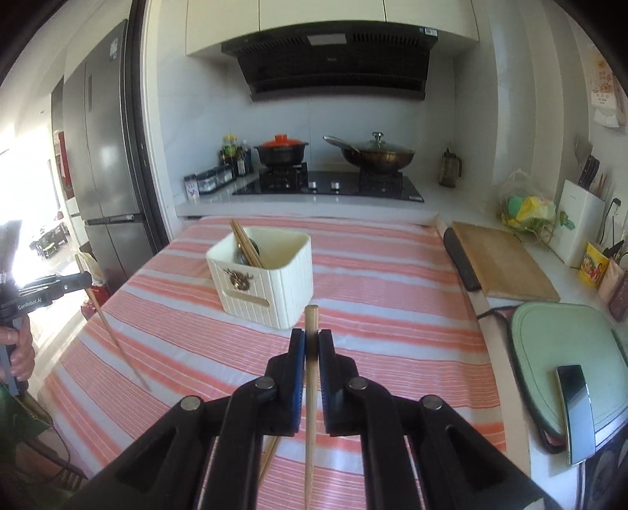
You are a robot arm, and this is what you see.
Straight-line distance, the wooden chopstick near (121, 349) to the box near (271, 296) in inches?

13.2 inches.

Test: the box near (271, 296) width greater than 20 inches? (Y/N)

N.

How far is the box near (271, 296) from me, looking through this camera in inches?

14.3 inches.

